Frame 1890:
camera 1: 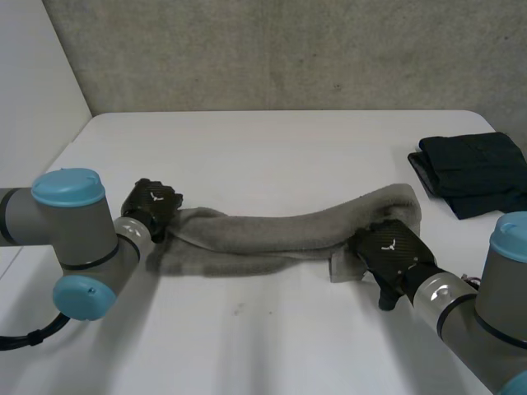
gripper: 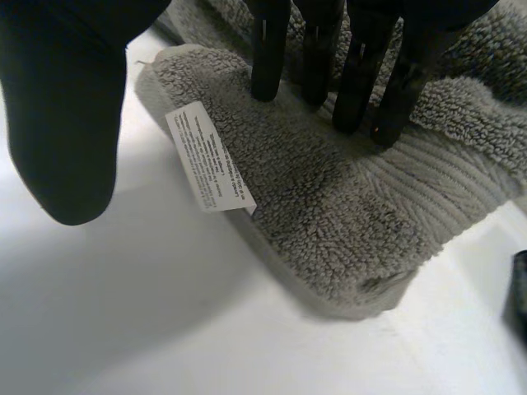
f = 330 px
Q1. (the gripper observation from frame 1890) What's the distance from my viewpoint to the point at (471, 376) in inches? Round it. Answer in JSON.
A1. {"estimate_in": 8}

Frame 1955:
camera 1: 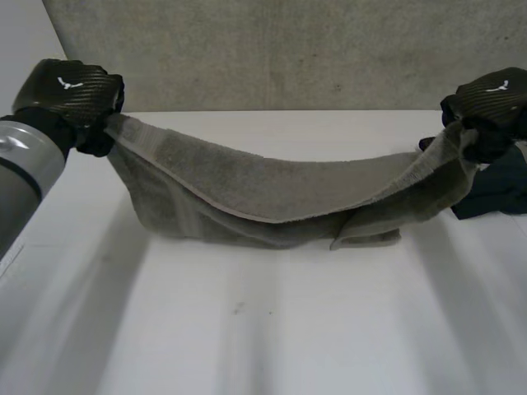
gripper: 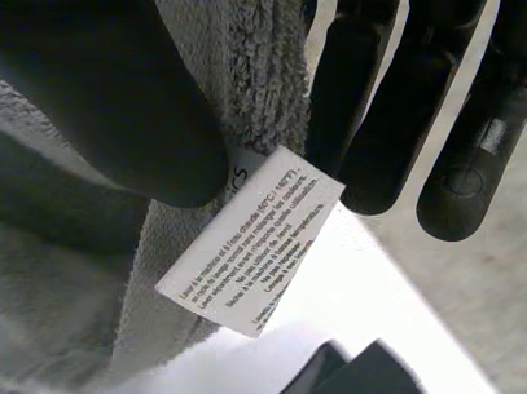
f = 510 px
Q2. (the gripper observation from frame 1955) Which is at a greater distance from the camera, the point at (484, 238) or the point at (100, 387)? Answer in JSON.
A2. {"estimate": "point at (484, 238)"}

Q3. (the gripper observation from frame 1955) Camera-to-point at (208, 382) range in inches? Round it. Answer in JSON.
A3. {"estimate_in": 15}

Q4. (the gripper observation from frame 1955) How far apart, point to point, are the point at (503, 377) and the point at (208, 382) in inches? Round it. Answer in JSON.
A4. {"estimate_in": 18}

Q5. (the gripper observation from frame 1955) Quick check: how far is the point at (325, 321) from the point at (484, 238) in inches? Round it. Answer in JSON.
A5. {"estimate_in": 10}

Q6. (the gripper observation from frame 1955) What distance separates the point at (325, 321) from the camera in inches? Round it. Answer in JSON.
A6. {"estimate_in": 20}

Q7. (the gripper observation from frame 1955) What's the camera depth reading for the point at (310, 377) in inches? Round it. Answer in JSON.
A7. {"estimate_in": 17}

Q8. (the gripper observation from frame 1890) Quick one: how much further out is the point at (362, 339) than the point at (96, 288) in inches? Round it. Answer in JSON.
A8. {"estimate_in": 2}

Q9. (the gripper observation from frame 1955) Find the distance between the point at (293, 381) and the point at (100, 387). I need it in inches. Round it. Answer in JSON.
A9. {"estimate_in": 7}

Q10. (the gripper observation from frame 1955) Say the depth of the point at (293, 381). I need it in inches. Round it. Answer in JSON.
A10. {"estimate_in": 17}

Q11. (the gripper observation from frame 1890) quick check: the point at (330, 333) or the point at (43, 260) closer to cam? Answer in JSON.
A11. {"estimate": "point at (43, 260)"}

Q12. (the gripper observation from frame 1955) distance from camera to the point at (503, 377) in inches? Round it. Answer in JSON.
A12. {"estimate_in": 26}

